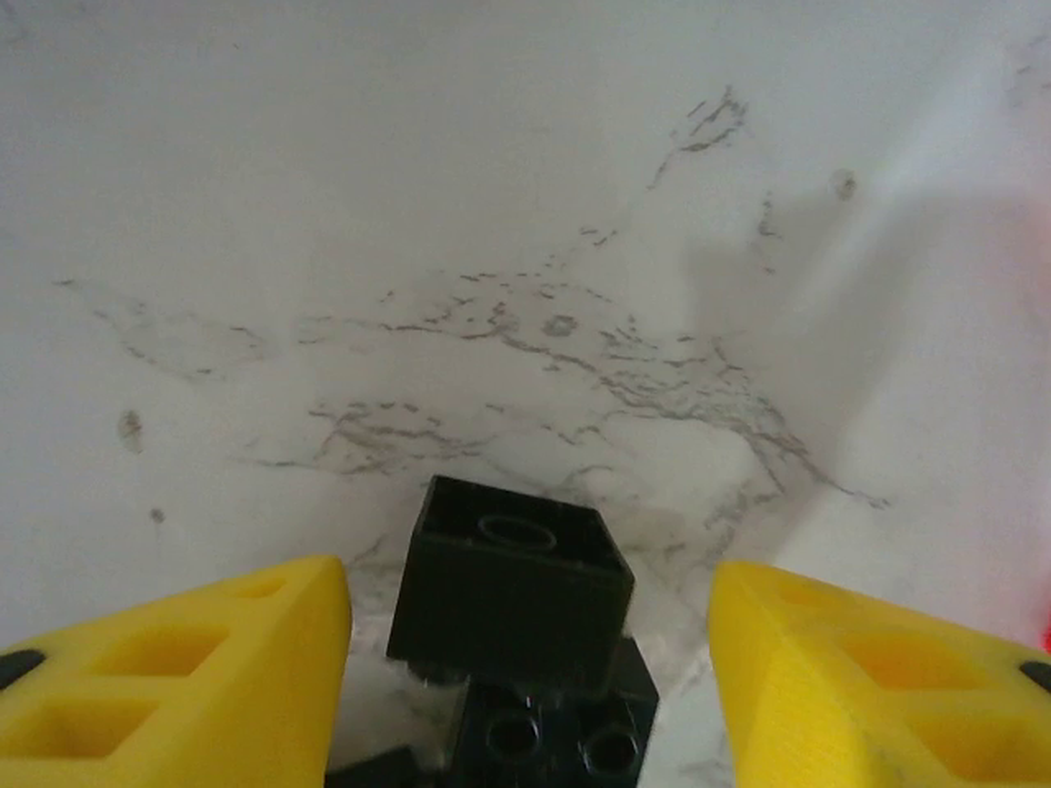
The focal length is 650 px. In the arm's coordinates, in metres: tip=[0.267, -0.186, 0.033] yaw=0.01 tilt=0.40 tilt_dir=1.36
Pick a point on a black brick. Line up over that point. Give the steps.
Black brick: pixel (513, 575)
Spot straight below the gripper: (529, 591)
Gap right in the picture ~ -0.003 m
Gap up in the picture ~ 0.006 m
Picture right, in the arm's axes = (cos(yaw), sin(yaw)) = (cos(0.01), sin(0.01)) = (1.000, 0.010)
Picture up, in the arm's axes = (-sin(yaw), cos(yaw)) = (-0.010, 1.000)
Move = gap right * picture right + gap up * picture up = -0.003 * (1.000, 0.010) + 0.006 * (-0.010, 1.000) = (-0.003, 0.006) m
Target = tip + move = (0.267, -0.186) + (-0.003, 0.006) = (0.264, -0.180) m
Length of the move = sqrt((-0.003)**2 + 0.006**2) = 0.007 m
Lined up to begin with (within 0.02 m)? 0.007 < 0.02, so yes
